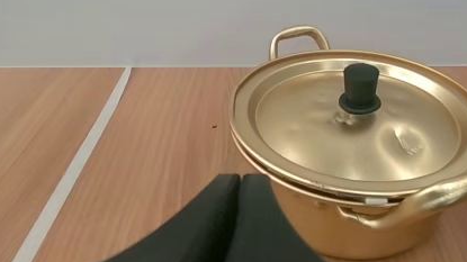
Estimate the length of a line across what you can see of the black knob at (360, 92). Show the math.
Physical size ≈ 3.2 cm
Edges: (360, 63), (360, 114)
Size in pixels = 114 - 63 = 51 px
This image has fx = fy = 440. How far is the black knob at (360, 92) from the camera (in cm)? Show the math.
Depth = focal length · physical size / size in pixels = 440 · 3.2 / 51 = 27.6 cm
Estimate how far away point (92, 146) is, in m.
0.37
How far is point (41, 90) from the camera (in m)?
0.44
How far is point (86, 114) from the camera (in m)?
0.41
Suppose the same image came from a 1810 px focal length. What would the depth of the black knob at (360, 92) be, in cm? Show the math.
Depth = focal length · physical size / size in pixels = 1810 · 3.2 / 51 = 113.6 cm
